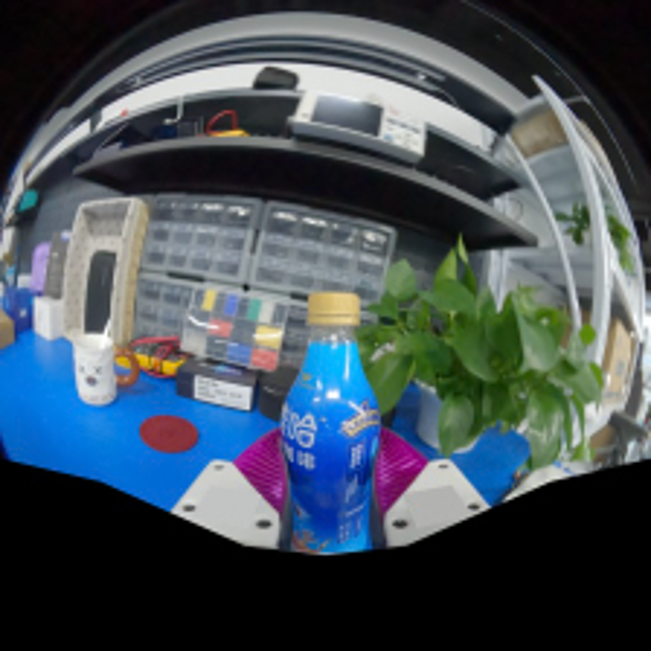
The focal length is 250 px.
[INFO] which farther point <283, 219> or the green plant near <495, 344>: Point <283, 219>.
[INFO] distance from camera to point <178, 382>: 38cm.
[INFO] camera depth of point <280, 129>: 54cm.
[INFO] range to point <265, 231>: 47cm.
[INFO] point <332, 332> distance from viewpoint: 11cm.
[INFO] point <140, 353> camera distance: 41cm.
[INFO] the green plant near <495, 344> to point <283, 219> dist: 43cm.
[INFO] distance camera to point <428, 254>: 68cm.
